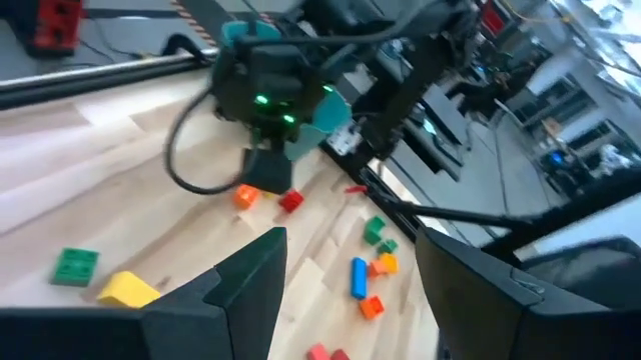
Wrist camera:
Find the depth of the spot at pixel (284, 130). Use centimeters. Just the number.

39.1

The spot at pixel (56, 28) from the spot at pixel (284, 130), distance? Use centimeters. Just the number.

149.0

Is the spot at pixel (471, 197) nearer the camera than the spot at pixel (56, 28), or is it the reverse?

spot at pixel (56, 28)

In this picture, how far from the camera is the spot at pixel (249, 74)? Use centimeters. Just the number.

28.7

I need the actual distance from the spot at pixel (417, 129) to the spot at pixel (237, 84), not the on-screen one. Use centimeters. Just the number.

90.9

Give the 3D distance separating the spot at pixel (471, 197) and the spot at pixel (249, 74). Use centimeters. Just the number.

387.6

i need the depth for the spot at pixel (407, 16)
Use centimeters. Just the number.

33.4

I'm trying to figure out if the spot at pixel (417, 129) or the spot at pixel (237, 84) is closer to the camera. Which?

spot at pixel (237, 84)

